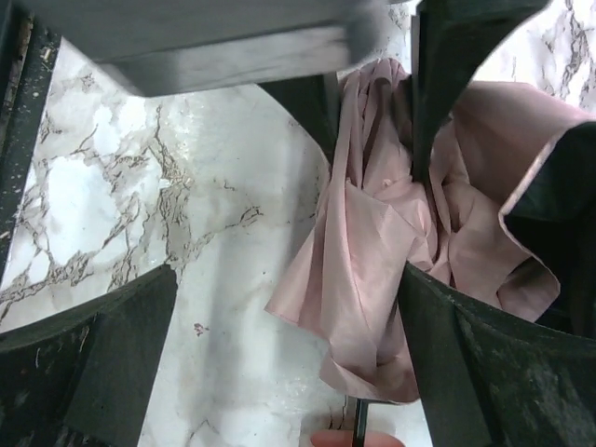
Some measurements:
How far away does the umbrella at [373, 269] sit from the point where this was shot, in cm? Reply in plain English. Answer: From the lens, the umbrella at [373, 269] is about 13.0 cm away.
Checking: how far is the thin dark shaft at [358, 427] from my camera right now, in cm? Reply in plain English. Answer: In camera coordinates, the thin dark shaft at [358, 427] has a depth of 20.1 cm.
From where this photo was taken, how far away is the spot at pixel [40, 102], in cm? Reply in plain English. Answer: Relative to the camera, the spot at pixel [40, 102] sits at a depth of 20.0 cm.
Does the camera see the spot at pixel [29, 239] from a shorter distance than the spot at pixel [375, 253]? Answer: No
